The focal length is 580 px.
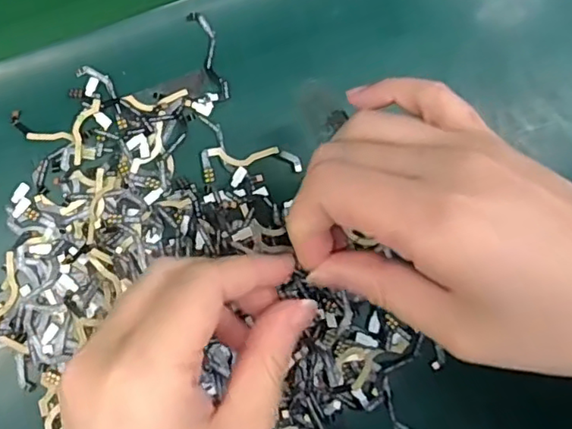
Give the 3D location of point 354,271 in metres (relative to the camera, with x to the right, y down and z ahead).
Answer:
(0.022, 0.019, 0.227)

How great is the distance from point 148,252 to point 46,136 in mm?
83

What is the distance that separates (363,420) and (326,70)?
0.605 feet

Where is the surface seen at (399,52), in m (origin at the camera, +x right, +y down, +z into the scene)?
(0.062, -0.095, 0.343)

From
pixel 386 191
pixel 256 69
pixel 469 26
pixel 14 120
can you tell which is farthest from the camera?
pixel 469 26

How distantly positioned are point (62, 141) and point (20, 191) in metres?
0.034

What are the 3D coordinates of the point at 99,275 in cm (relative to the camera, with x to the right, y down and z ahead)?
(-9.6, 3.0, 28.4)

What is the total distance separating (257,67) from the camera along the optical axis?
12.62 inches

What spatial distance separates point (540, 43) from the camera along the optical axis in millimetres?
367

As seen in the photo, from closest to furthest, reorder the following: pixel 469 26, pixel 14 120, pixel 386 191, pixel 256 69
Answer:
1. pixel 386 191
2. pixel 14 120
3. pixel 256 69
4. pixel 469 26

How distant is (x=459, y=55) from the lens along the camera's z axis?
350mm

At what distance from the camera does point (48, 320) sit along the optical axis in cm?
28.0

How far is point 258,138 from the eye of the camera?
12.46 inches

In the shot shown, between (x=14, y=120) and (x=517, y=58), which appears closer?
(x=14, y=120)

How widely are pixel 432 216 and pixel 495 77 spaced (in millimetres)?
193

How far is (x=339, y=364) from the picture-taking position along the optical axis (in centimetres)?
31.5

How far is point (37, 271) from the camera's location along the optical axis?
28.1 cm

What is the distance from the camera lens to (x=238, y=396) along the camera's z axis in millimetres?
204

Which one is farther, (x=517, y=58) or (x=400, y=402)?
(x=517, y=58)

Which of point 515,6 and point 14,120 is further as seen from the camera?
point 515,6

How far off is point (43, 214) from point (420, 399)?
21.2cm

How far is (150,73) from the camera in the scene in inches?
12.03

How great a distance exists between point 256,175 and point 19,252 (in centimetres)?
13.1
